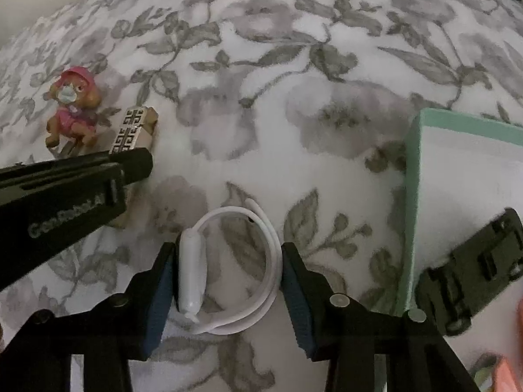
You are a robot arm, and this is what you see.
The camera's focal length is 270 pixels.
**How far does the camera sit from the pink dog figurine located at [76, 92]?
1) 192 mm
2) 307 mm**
1)

